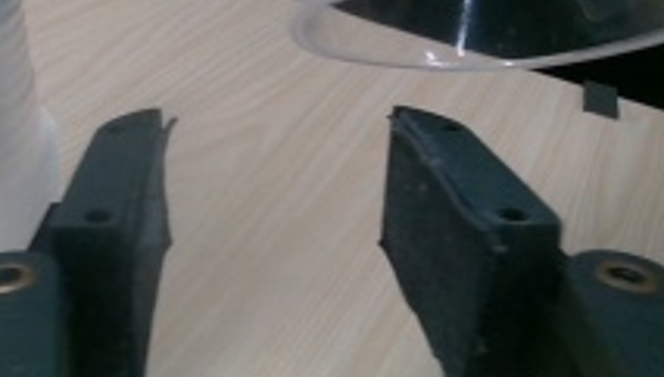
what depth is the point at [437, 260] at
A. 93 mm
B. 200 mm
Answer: A.
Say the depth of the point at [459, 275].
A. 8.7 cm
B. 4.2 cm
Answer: A.
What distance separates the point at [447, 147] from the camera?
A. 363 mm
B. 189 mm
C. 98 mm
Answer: C.
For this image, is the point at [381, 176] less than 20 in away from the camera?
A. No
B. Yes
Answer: B.
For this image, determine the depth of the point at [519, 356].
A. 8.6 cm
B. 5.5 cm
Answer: A.
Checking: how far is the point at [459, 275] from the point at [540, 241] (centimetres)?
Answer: 1.1 cm
